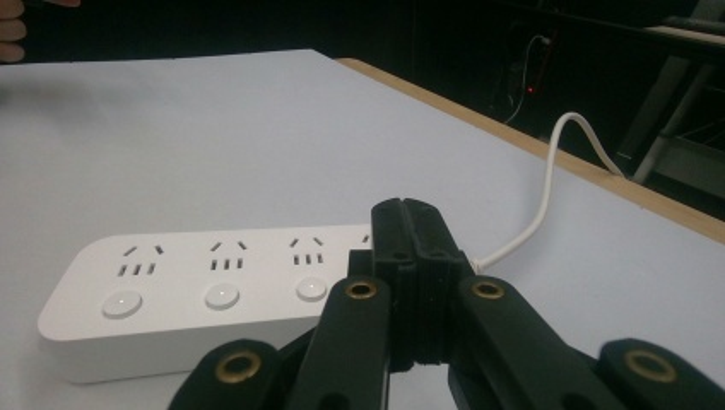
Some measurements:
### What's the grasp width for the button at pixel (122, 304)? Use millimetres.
About 16 mm.

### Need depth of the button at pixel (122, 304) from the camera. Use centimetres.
About 16.3 cm.

